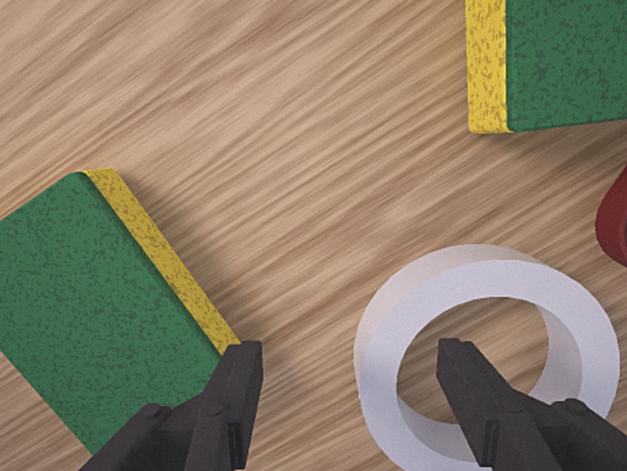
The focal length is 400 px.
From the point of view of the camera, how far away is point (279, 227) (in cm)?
17.4

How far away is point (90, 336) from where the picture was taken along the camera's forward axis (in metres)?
0.154

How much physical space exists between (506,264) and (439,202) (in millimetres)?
37

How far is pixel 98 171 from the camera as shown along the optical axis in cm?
15.4

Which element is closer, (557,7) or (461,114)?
(557,7)

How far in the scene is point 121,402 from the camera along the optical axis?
0.528 ft

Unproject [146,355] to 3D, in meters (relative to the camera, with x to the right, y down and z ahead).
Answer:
(-0.065, 0.046, 0.156)

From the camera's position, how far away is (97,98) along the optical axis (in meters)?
0.162

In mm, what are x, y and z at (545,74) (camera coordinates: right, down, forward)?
(71, -49, 123)

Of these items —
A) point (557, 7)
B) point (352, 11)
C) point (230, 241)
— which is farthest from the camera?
point (230, 241)

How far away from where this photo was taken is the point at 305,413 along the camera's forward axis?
0.195 m

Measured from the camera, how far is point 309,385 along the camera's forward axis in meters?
0.191

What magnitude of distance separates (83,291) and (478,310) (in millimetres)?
164

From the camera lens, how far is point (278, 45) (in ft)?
0.516

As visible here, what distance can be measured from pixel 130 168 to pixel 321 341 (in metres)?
0.112

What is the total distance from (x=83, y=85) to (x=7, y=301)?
8.8cm

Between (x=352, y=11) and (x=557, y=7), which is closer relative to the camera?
(x=557, y=7)

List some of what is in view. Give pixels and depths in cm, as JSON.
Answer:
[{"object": "sponge", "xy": [102, 307], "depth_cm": 15.2}]
